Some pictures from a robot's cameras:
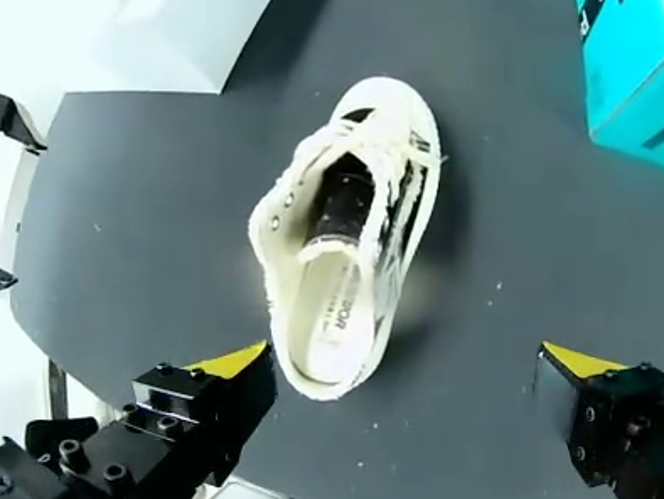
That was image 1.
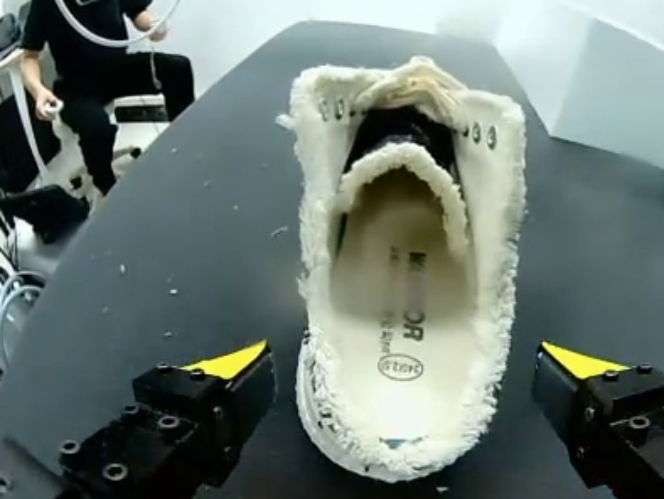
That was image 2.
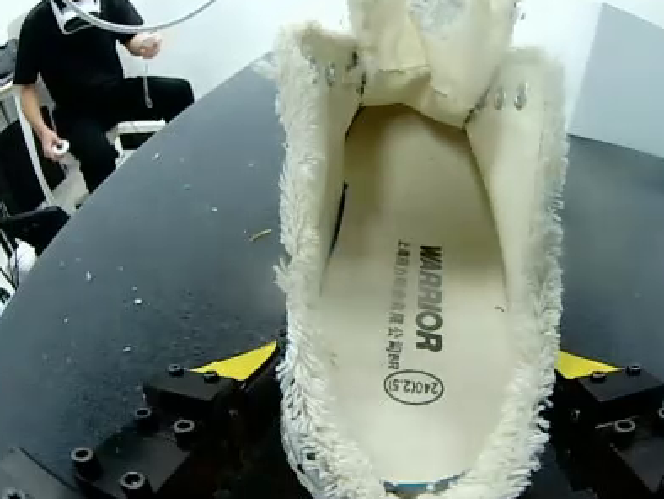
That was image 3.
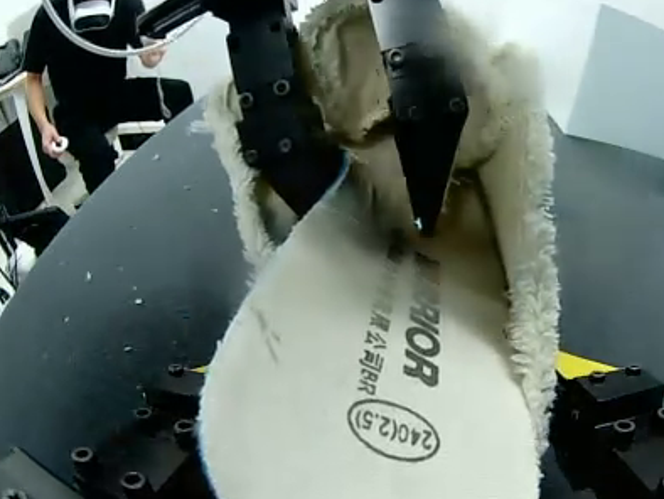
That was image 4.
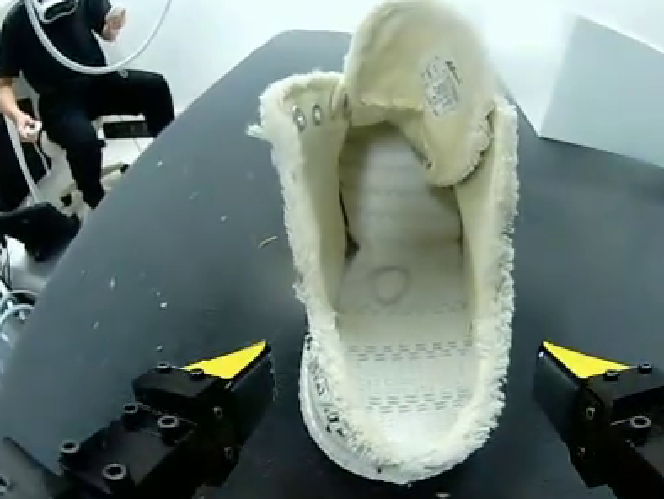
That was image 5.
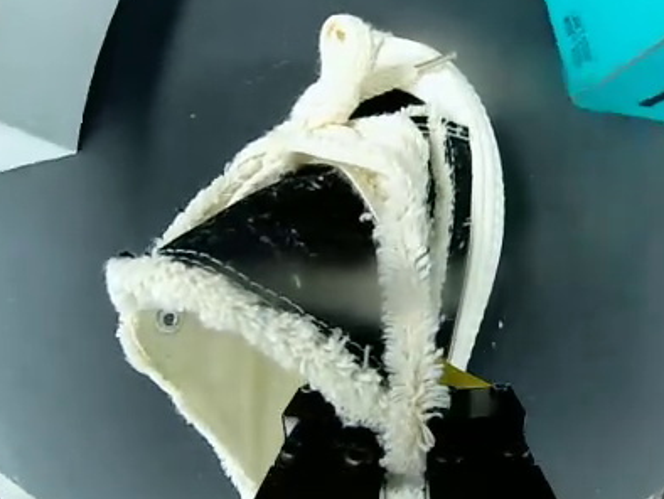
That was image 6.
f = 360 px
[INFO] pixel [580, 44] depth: 171 mm.
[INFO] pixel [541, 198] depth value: 205 mm.
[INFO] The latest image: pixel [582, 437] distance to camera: 202 mm.
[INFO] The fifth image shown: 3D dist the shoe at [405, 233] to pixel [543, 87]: 263 mm.
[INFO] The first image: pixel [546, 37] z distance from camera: 286 mm.
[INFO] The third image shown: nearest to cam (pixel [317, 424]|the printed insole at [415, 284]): Pixel [317, 424].
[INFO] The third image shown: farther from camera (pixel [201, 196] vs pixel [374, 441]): Pixel [201, 196].
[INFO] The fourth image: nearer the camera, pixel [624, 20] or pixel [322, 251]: Pixel [322, 251].
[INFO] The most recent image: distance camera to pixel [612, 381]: 200 mm.
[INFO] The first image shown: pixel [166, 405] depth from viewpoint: 66 mm.
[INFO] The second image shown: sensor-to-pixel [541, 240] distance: 206 mm.
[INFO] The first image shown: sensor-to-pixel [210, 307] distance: 327 mm.
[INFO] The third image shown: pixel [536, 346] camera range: 74 mm.
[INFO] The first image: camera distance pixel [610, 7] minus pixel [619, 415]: 141 mm.
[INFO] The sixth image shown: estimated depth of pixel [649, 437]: 196 mm.
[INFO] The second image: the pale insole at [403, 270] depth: 154 mm.
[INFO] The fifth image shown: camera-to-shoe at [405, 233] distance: 199 mm.
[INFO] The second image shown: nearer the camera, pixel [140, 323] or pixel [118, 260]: Pixel [140, 323].
